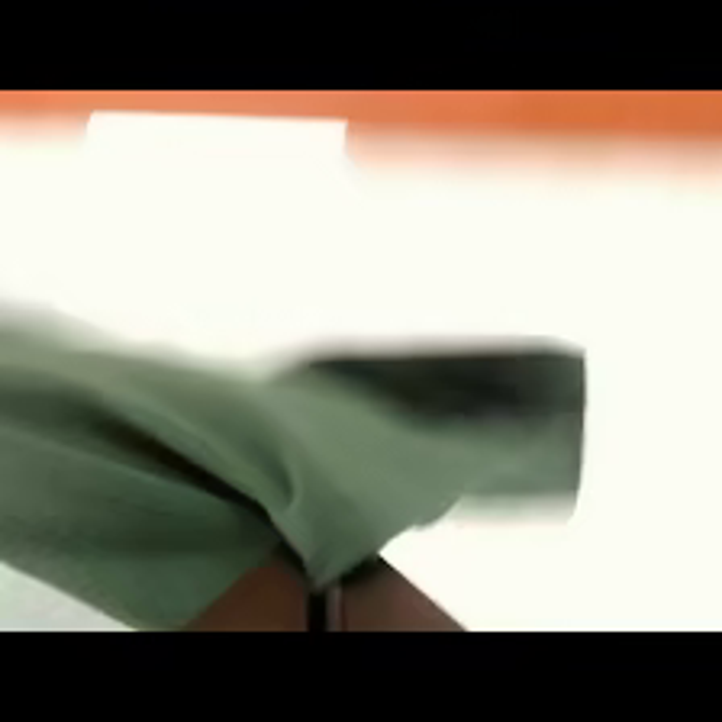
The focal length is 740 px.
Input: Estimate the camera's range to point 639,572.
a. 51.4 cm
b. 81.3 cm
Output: a
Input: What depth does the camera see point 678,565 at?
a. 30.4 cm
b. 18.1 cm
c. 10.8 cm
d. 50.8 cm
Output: d
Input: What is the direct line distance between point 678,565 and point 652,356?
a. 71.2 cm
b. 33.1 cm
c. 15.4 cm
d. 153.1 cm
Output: c
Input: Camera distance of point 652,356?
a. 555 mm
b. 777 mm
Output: a
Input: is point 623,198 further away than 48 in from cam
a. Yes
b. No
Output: b
